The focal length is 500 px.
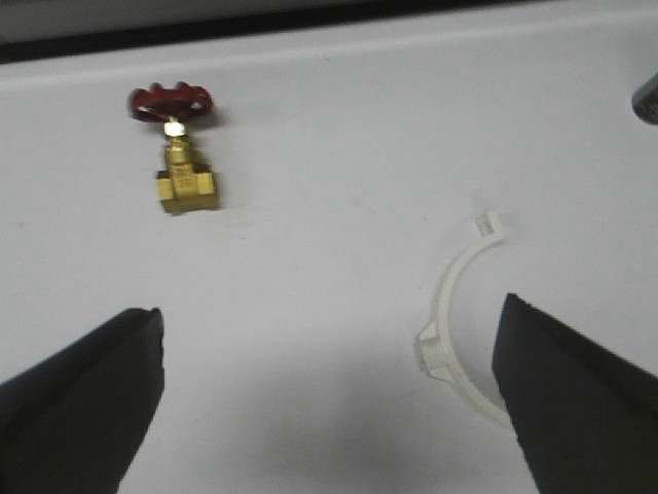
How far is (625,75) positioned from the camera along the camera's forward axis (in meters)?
0.370

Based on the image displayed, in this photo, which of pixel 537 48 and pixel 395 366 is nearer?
pixel 395 366

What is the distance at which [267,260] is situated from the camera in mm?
317

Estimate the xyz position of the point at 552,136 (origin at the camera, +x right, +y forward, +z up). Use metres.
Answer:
(0.155, 0.352, 0.061)

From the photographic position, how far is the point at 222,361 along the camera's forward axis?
0.979ft

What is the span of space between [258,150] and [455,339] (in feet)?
0.574

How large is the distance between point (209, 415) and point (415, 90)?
0.825 ft

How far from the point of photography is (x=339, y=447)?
0.288 meters

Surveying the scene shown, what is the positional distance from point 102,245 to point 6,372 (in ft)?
0.286

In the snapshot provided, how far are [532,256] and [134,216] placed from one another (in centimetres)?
25.5

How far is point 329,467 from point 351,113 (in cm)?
22.4

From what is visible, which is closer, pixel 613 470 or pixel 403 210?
pixel 613 470

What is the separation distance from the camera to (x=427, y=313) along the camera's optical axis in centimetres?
31.2

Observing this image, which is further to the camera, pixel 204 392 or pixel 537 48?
pixel 537 48

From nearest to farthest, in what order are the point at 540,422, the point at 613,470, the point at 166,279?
the point at 613,470, the point at 540,422, the point at 166,279

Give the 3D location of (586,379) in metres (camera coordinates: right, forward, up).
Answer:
(0.040, 0.079, -0.024)

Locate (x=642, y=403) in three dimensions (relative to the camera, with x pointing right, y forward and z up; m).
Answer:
(0.042, 0.069, -0.024)

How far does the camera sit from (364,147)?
344 millimetres

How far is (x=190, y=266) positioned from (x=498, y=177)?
21.0 centimetres

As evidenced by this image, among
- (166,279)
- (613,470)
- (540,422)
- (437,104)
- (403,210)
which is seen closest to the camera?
(613,470)

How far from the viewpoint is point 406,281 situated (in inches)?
12.48

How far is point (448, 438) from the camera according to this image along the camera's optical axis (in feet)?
0.956

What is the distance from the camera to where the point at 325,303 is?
12.25 inches
